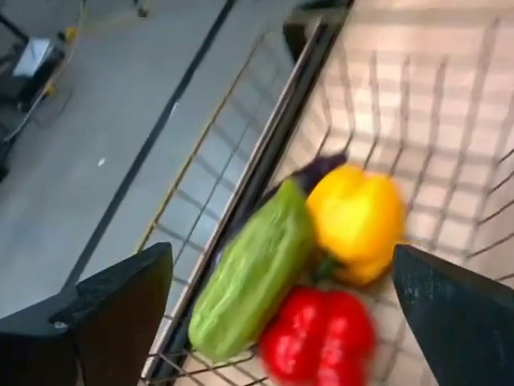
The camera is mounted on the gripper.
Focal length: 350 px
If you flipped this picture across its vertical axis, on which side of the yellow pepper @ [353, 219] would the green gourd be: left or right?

right

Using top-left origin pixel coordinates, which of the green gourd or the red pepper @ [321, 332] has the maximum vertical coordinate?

the red pepper

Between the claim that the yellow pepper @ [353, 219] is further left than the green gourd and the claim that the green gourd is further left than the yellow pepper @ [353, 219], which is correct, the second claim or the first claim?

the second claim

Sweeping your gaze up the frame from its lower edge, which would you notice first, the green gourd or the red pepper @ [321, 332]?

the red pepper

